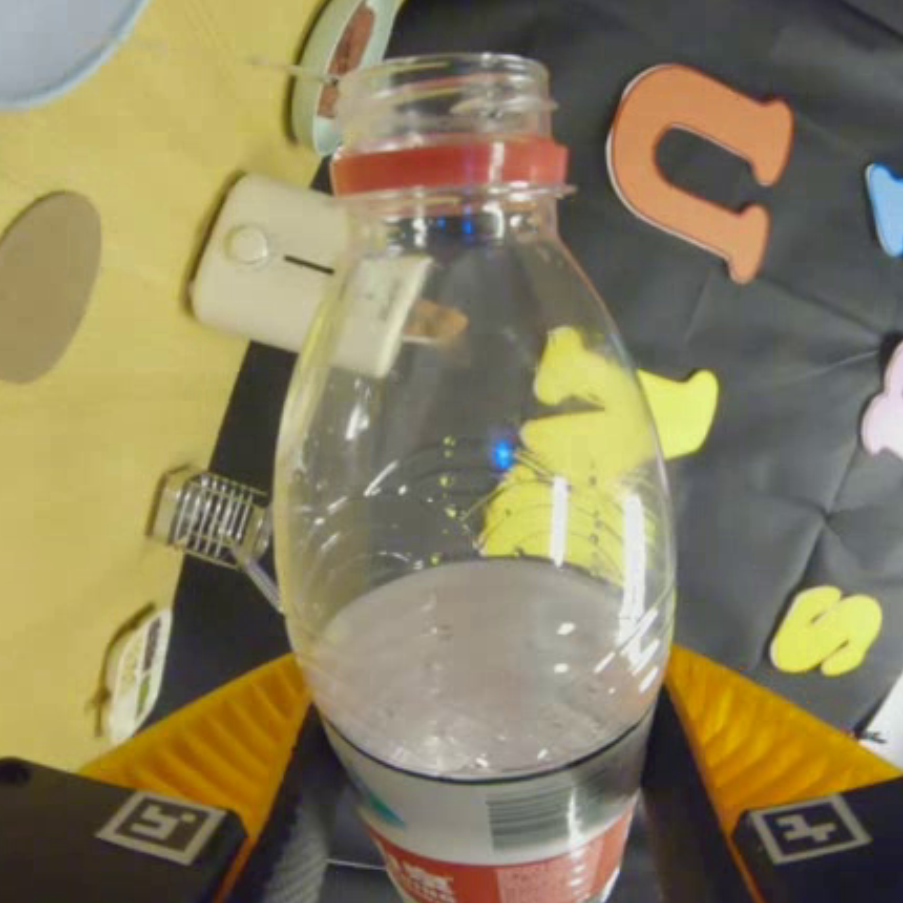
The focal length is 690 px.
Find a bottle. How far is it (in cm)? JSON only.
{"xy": [471, 498], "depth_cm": 8.6}
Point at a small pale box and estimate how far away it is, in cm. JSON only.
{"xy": [263, 259], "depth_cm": 46.0}
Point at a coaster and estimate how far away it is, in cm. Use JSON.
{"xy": [38, 288], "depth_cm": 27.4}
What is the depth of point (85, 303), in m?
0.32
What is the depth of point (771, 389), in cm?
102.2
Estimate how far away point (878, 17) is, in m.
0.99
